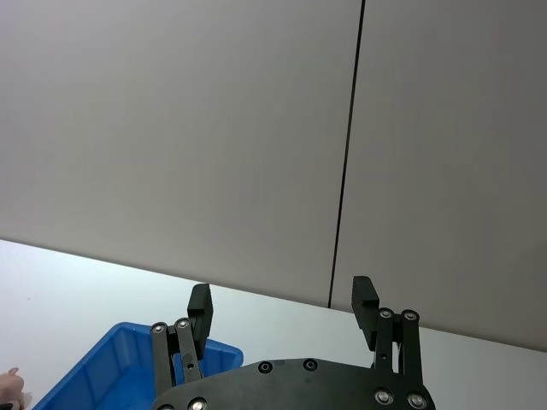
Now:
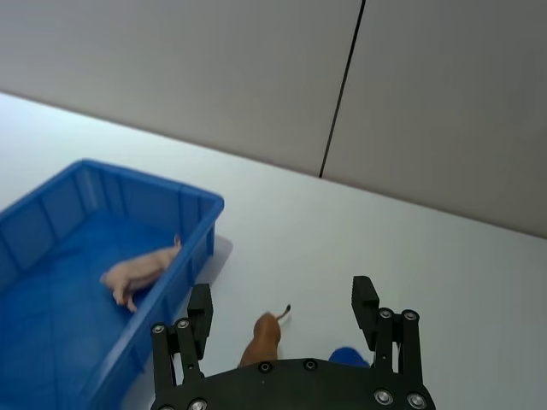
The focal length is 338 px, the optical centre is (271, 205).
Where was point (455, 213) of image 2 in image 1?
[463, 333]
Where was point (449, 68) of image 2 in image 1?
[425, 214]
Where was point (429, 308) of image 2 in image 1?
out of view
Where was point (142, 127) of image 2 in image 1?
[167, 271]
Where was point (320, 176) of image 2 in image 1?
[329, 306]
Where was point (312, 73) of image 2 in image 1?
[311, 223]
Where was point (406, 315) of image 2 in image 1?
on the gripper
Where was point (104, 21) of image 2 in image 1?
[138, 192]
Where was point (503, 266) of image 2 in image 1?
[521, 393]
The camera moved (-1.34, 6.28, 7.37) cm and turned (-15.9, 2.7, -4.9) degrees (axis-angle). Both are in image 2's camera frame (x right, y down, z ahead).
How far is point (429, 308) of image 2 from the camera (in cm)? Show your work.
Same point in image 1: out of view, so can't triangulate
Estimated depth ≈ 36.3 cm
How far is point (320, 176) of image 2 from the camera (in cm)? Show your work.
Same point in image 1: (329, 306)
Lens distortion: small
Corrected for the turn = (329, 306) rotated by (15.9, -2.7, 4.9) degrees = (306, 213)
Shift in y = 213 − 176 = 37 px
Pixels from centre = 213 − 205 = 8 px
Depth = (focal length × move down − pixels from centre × move ahead) ÷ shift = (338 × 6.28 − 8 × 7.37) ÷ 37 = (2122.64 − 58.96) ÷ 37 = 2063.68 ÷ 37 = 55.8 cm
